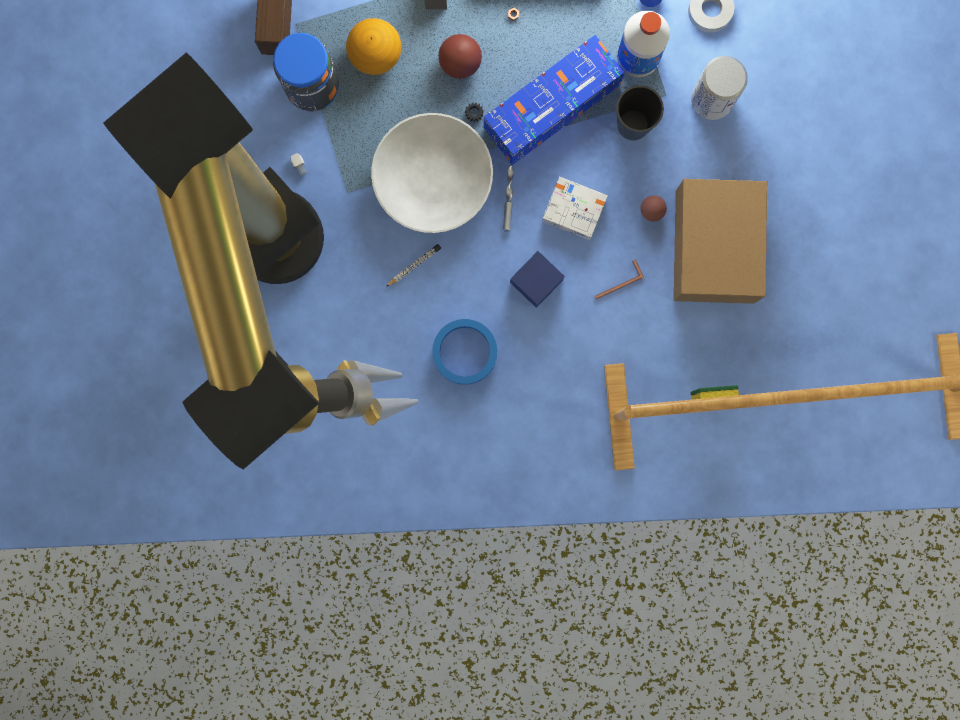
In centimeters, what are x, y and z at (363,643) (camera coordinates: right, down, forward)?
(-24.7, 60.2, 293.8)

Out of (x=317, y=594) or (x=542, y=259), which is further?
(x=317, y=594)

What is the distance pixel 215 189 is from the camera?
4.960ft

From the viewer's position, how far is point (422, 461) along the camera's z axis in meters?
2.095

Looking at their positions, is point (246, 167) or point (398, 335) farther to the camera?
point (398, 335)

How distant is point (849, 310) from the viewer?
2111 mm

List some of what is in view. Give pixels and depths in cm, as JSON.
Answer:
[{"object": "jar", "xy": [306, 72], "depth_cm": 200.3}]

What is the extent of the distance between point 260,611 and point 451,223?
1206 mm

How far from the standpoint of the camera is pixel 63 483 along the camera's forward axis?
6.875 ft

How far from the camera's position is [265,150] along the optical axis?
2136 millimetres

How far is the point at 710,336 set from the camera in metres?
2.109

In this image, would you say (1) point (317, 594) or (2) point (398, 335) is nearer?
(2) point (398, 335)

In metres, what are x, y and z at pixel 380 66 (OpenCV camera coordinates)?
(-0.150, -0.443, 2.087)

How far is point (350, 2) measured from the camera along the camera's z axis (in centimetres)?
215.5

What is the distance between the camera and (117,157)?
7.009 ft

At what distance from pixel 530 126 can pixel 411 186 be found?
0.207 m

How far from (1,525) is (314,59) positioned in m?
0.843

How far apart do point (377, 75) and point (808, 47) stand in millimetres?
669
